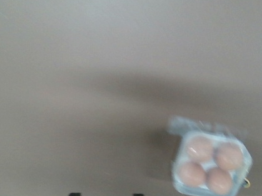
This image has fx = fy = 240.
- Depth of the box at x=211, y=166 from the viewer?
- Roughly 15.4 inches
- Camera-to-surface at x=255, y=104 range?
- Roughly 15.5 inches
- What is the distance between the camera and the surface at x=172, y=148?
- Roughly 16.4 inches
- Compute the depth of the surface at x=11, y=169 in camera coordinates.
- Roughly 16.9 inches
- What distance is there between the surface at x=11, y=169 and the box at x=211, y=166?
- Roughly 13.9 inches
